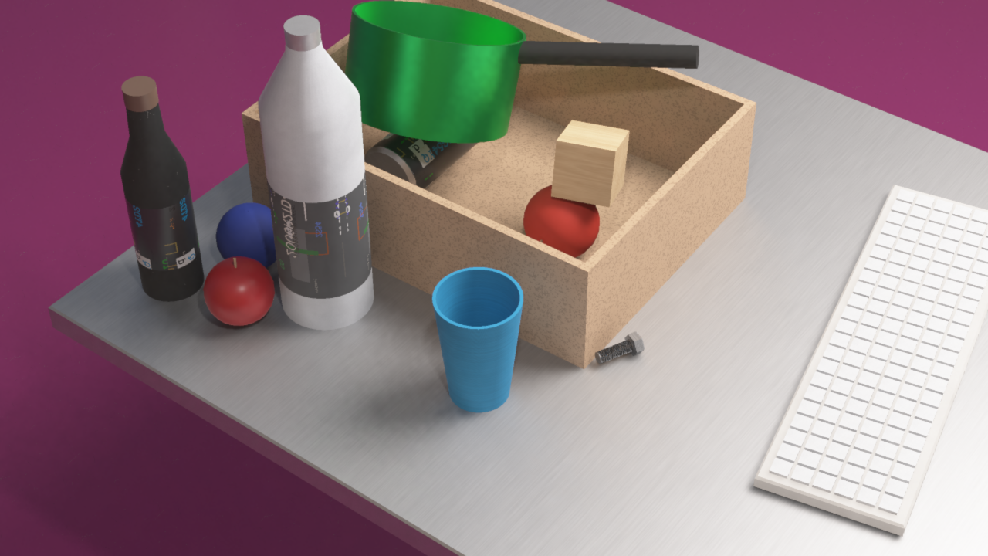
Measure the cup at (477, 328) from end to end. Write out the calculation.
Real size ≈ 13.0 cm
Edges: (477, 267), (477, 411)
Apparent size = 411 - 267 = 144 px
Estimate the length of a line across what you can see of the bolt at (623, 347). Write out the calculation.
Real size ≈ 4.6 cm
Edges: (596, 358), (642, 340)
Apparent size = sqrt((642 - 596)^2 + (358 - 340)^2) = 49 px
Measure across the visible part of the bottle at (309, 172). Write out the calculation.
Real size ≈ 8.6 cm
Edges: (266, 177), (364, 168)
Apparent size = sqrt((364 - 266)^2 + (177 - 168)^2) = 98 px
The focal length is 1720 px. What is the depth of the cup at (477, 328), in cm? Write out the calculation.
Depth = focal length * real size / apparent size = 1720 * 13.0 / 144 = 155.3 cm
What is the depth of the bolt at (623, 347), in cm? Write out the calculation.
Depth = focal length * real size / apparent size = 1720 * 4.6 / 49 = 161.5 cm
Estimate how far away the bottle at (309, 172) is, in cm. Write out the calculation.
Depth = focal length * real size / apparent size = 1720 * 8.6 / 98 = 150.9 cm
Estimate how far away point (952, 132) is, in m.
2.839
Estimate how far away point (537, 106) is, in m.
1.849
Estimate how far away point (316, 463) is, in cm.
149.2
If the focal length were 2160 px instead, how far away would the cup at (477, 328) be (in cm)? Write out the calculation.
Depth = focal length * real size / apparent size = 2160 * 13.0 / 144 = 195.0 cm
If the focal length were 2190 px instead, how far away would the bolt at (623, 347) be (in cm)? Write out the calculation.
Depth = focal length * real size / apparent size = 2190 * 4.6 / 49 = 205.6 cm
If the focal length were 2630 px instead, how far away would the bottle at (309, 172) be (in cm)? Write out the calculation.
Depth = focal length * real size / apparent size = 2630 * 8.6 / 98 = 230.8 cm
